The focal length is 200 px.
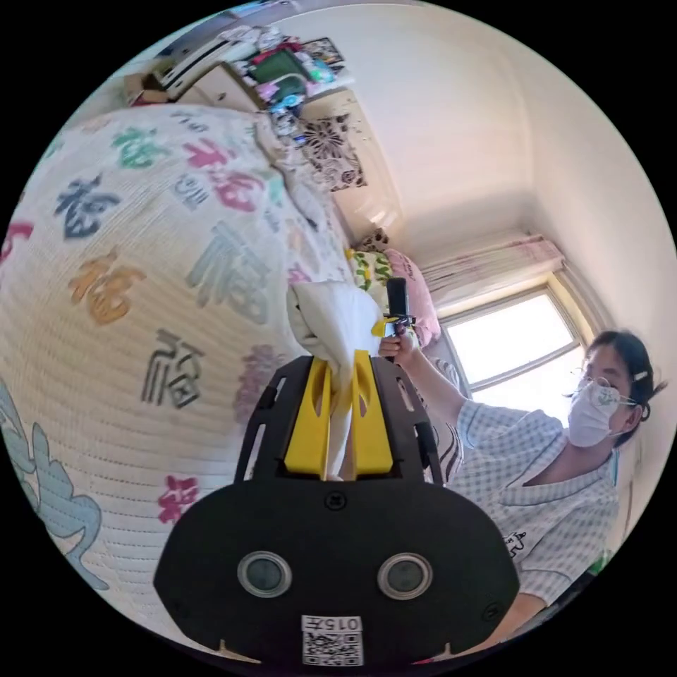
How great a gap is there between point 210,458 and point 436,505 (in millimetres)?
182

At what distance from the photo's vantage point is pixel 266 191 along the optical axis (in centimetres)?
40.1

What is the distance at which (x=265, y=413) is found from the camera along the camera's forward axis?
77mm

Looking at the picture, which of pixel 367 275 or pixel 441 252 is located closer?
pixel 367 275

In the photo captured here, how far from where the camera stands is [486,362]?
1.612 meters

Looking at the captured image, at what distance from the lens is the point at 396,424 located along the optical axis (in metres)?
0.074

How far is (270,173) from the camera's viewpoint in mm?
453

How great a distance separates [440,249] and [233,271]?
251.1cm

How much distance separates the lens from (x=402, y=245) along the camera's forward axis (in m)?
2.044

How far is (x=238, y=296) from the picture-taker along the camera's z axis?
9.59 inches

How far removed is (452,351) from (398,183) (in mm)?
1657

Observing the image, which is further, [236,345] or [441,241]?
[441,241]

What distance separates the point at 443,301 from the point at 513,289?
0.914 m

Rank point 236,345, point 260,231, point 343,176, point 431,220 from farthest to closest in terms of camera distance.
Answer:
1. point 431,220
2. point 343,176
3. point 260,231
4. point 236,345

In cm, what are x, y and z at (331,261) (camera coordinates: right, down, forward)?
(-3.8, -36.6, 83.1)

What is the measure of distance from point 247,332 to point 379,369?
0.199 metres

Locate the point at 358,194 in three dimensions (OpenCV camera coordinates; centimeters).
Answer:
(16.5, -136.2, 148.3)

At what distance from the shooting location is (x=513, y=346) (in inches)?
59.92

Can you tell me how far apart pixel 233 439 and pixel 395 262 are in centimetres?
171.9

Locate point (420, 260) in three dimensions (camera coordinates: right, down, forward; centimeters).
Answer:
(94.3, -99.0, 209.3)

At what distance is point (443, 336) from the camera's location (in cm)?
170.5

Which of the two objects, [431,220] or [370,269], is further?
[431,220]

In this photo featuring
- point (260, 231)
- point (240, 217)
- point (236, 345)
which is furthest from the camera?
point (260, 231)
